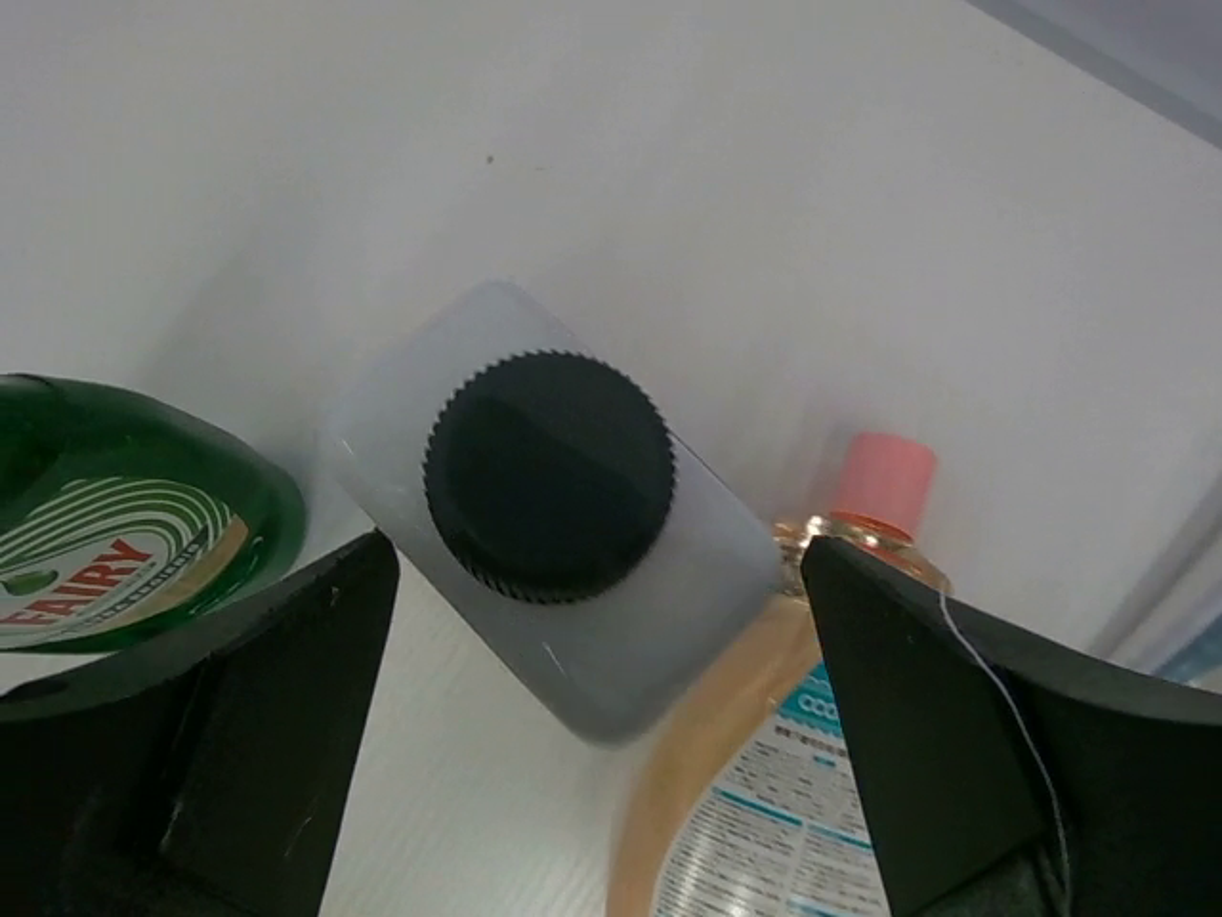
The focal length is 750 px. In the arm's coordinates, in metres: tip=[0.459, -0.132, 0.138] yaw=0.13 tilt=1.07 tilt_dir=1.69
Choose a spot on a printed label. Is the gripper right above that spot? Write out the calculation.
Printed label: pixel (774, 841)
Where the gripper would land: (604, 562)
Offset right in the image: about 0.052 m
Offset up in the image: about -0.073 m
Image right, in the arm's axes = (cos(yaw), sin(yaw)) = (cos(0.13), sin(0.13)) = (0.992, 0.130)
Image up, in the arm's axes = (-sin(yaw), cos(yaw)) = (-0.130, 0.992)
Move = offset right * image right + offset up * image up = 0.052 * (0.992, 0.130) + (-0.073) * (-0.130, 0.992) = (0.061, -0.066) m
Goal = tip + move = (0.459, -0.132) + (0.061, -0.066) = (0.520, -0.198) m
Length of the move = sqrt(0.061^2 + (-0.066)^2) = 0.090 m
Lined up (within 0.02 m)? 0.090 >= 0.02, so no
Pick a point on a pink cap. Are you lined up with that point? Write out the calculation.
Pink cap: pixel (888, 469)
Where the gripper would land: (604, 562)
Offset right in the image: about 0.097 m
Offset up in the image: about 0.040 m
Image right, in the arm's axes = (cos(yaw), sin(yaw)) = (cos(0.13), sin(0.13)) = (0.992, 0.130)
Image up, in the arm's axes = (-sin(yaw), cos(yaw)) = (-0.130, 0.992)
Move = offset right * image right + offset up * image up = 0.097 * (0.992, 0.130) + 0.040 * (-0.130, 0.992) = (0.091, 0.052) m
Goal = tip + move = (0.459, -0.132) + (0.091, 0.052) = (0.550, -0.080) m
Length of the move = sqrt(0.091^2 + 0.052^2) = 0.105 m
Lined up (within 0.02 m)? 0.105 >= 0.02, so no
